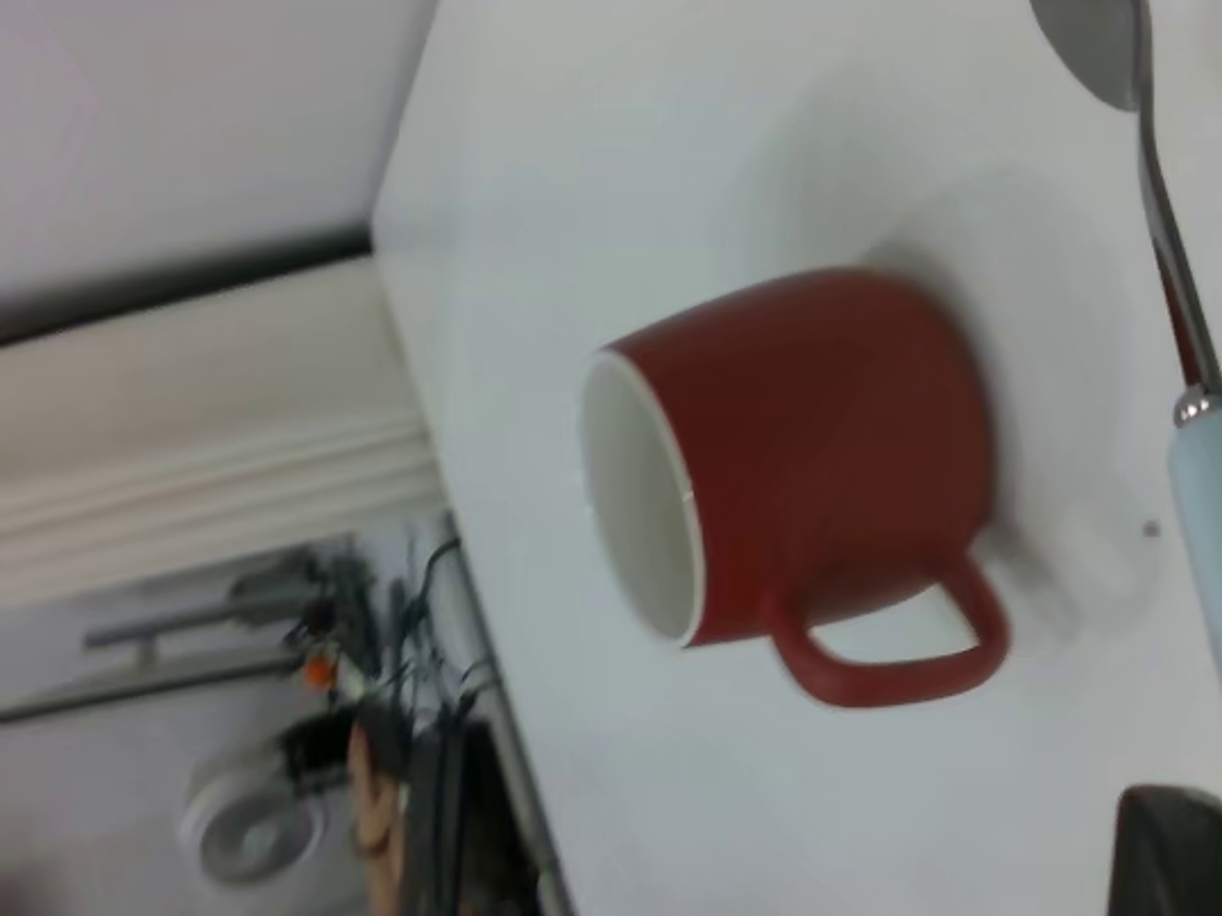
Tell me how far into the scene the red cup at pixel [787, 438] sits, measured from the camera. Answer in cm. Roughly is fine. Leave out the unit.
32

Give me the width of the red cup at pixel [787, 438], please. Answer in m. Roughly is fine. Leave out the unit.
0.11

